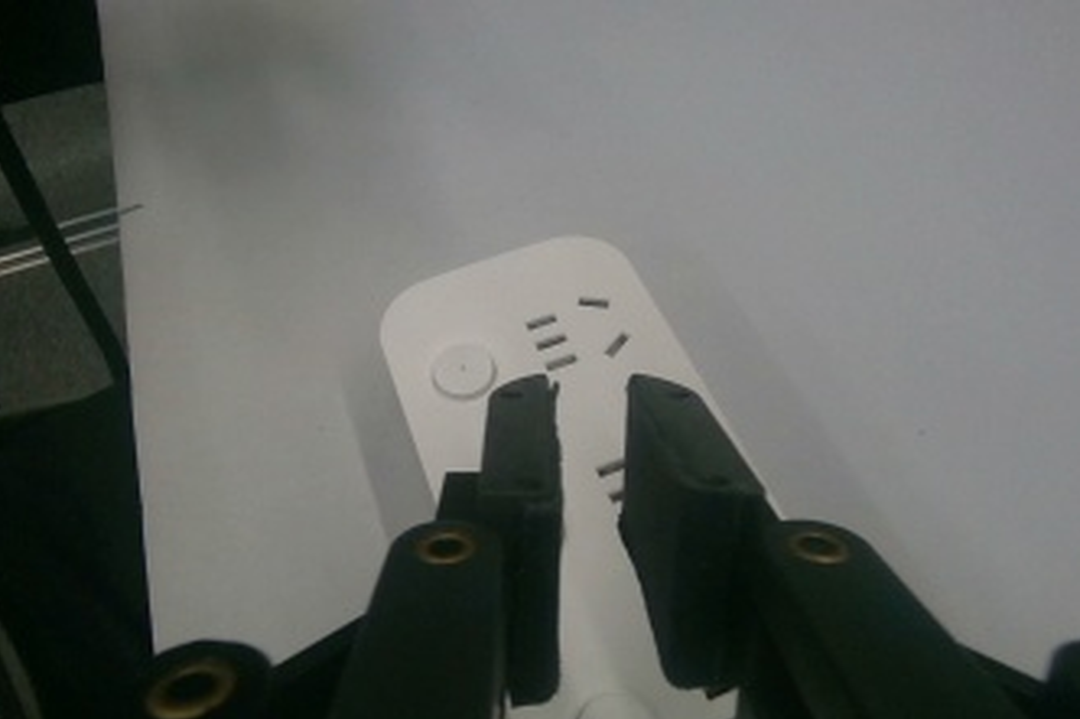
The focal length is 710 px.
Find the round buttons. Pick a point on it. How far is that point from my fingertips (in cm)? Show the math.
Where the fingertips would meet: pixel (565, 431), depth ≈ 11.2 cm
Round buttons: pixel (463, 372), depth ≈ 16.8 cm
Ahead = object depth − fingertip depth = 16.8 − 11.2 = 5.6 cm
Right of the fingertips ≈ -2.0 cm
Down from the fingertips ≈ -1.1 cm
Distance = √(ahead² + right² + down²) = √(5.6² + (-2.0)² + (-1.1)²) = 6.0 cm
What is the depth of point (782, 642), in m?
0.066
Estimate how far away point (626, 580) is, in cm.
14.3
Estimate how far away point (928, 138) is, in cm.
24.9
